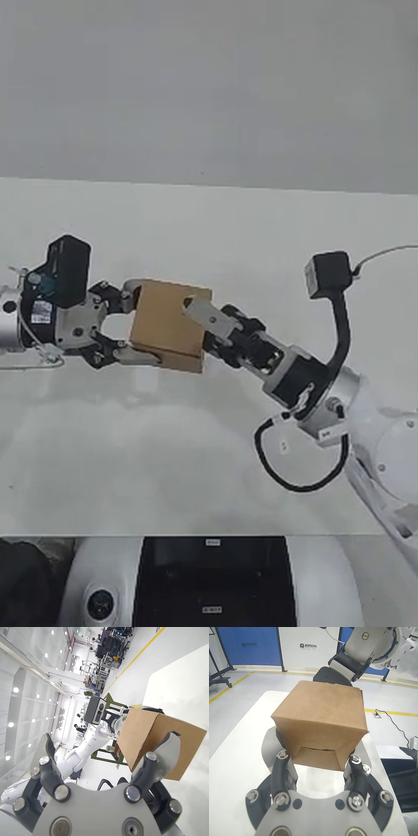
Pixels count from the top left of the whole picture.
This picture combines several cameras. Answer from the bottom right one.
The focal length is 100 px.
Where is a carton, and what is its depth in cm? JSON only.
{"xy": [321, 713], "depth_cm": 8.7}
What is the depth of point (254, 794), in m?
0.071
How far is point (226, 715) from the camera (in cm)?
137.0
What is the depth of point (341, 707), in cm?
9.4
